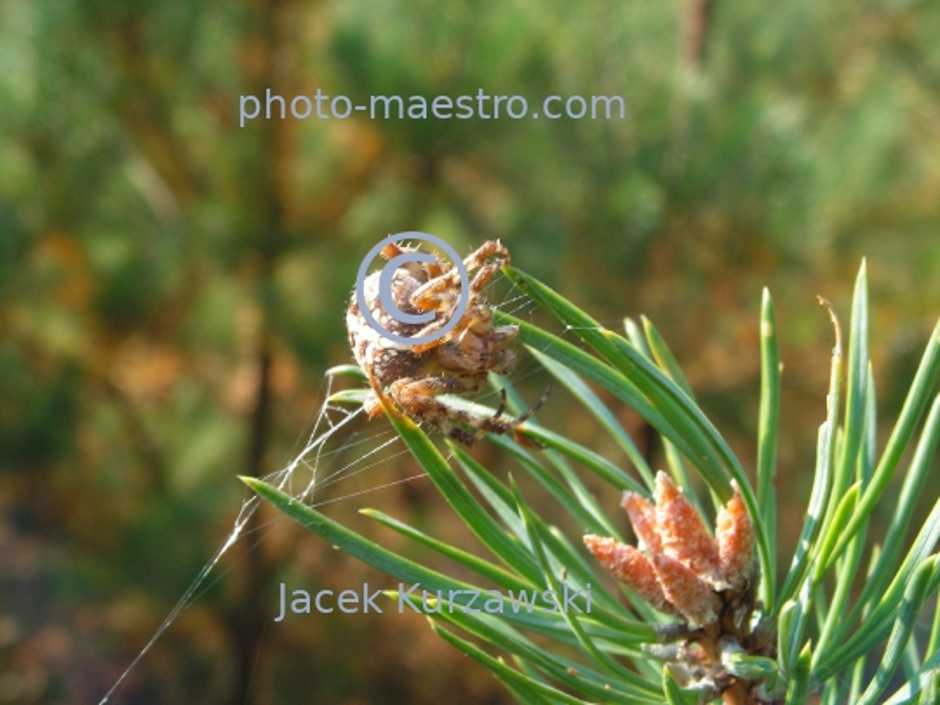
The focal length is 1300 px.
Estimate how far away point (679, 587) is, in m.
0.10
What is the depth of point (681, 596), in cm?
10.5
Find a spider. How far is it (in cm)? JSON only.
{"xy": [439, 354], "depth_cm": 10.1}
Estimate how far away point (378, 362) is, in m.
0.10
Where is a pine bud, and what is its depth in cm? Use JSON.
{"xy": [684, 533], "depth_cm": 10.6}
